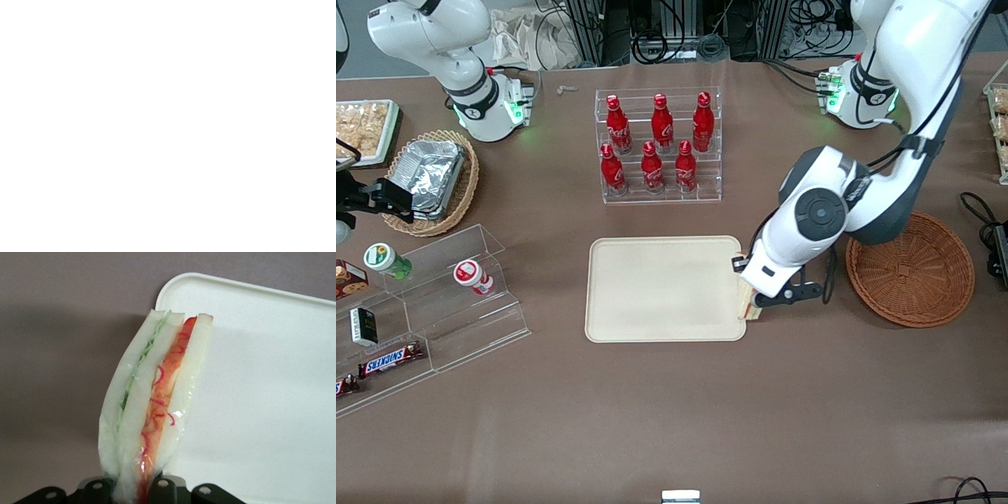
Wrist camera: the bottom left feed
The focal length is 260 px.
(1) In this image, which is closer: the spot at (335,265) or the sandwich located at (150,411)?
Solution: It's the sandwich located at (150,411).
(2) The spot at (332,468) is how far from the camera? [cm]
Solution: I'd estimate 32.5 centimeters.
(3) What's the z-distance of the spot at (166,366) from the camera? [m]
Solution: I'd estimate 0.142 meters.
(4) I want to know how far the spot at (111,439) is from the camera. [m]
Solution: Close to 0.129 meters.
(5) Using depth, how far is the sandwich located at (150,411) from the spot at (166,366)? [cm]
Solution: 2.7 centimeters
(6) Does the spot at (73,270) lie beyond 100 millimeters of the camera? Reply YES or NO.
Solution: YES.
